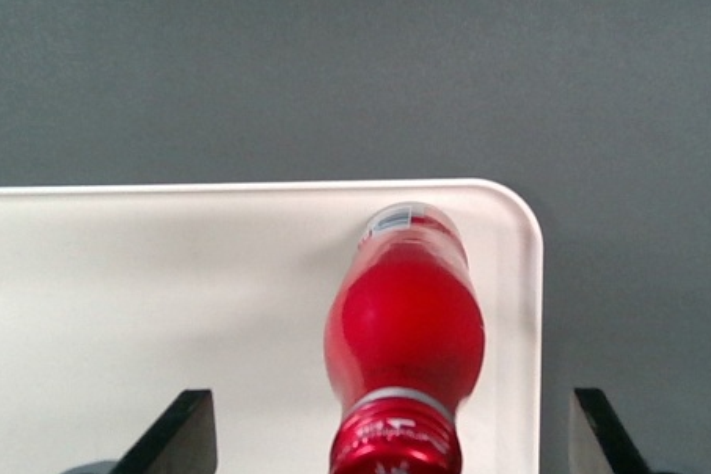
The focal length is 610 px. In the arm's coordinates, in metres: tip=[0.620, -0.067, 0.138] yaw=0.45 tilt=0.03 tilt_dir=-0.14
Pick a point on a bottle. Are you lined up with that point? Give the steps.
Bottle: at (404, 357)
Spot straight below the gripper: (386, 400)
Offset right in the picture: about 0.005 m
Offset up in the picture: about 0.013 m
Picture right, in the arm's axes = (cos(yaw), sin(yaw)) = (cos(0.45), sin(0.45)) = (0.900, 0.435)
Picture up, in the arm's axes = (-sin(yaw), cos(yaw)) = (-0.435, 0.900)
Move = offset right * picture right + offset up * picture up = 0.005 * (0.900, 0.435) + 0.013 * (-0.435, 0.900) = (-0.001, 0.014) m
Target = tip + move = (0.620, -0.067) + (-0.001, 0.014) = (0.619, -0.053) m
Length of the move = sqrt((-0.001)^2 + 0.014^2) = 0.014 m
Lined up (within 0.02 m)? 0.014 < 0.02, so yes
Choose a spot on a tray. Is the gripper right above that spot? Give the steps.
Tray: at (105, 303)
Spot straight below the gripper: (386, 400)
Offset right in the picture: about -0.144 m
Offset up in the picture: about -0.018 m (measured parallel to the ground, though from here the point appears above the landing spot)
Picture right, in the arm's axes = (cos(yaw), sin(yaw)) = (cos(0.45), sin(0.45)) = (0.900, 0.435)
Picture up, in the arm's axes = (-sin(yaw), cos(yaw)) = (-0.435, 0.900)
Move = offset right * picture right + offset up * picture up = -0.144 * (0.900, 0.435) + (-0.018) * (-0.435, 0.900) = (-0.122, -0.079) m
Target = tip + move = (0.620, -0.067) + (-0.122, -0.079) = (0.498, -0.146) m
Length of the move = sqrt((-0.122)^2 + (-0.079)^2) = 0.145 m
Lined up (within 0.02 m)? 0.145 >= 0.02, so no
